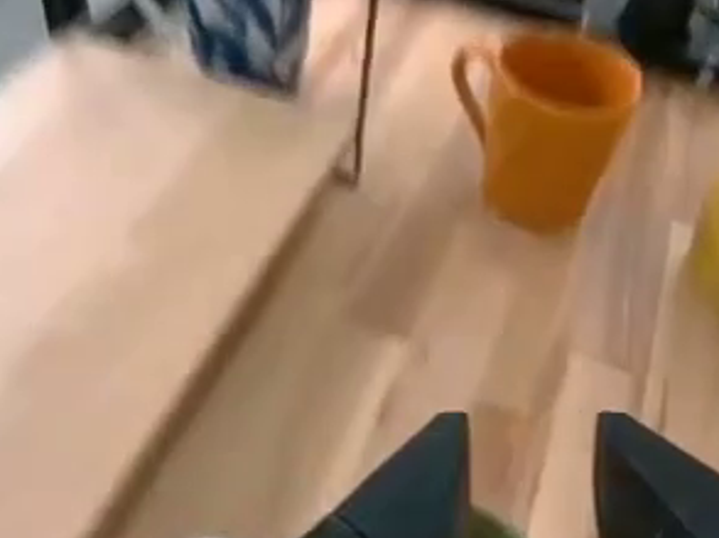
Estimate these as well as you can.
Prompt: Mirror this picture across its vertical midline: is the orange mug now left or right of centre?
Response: Left

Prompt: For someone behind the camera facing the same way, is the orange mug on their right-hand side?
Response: Yes

